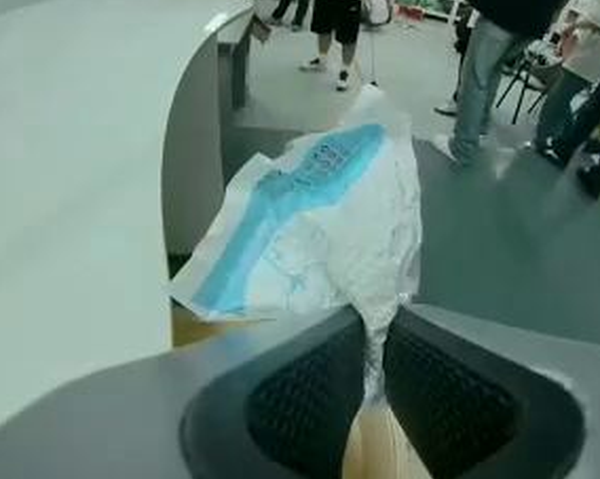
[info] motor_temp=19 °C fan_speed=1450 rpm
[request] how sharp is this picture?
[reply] it's fairly soft and blurry, so fine details like small print are hard to read.
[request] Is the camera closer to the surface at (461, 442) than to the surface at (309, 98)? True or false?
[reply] True.
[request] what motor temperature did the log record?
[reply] the log recorded a motor temperature of 19 °c.
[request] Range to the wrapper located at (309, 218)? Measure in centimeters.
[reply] 11.4 centimetres from the camera.
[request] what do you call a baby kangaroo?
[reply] a joey
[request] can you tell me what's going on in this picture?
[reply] a gripper is holding a crumpled white and blue wrapper next to a white counter, with people standing in the background.
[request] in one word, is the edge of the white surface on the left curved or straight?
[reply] curved
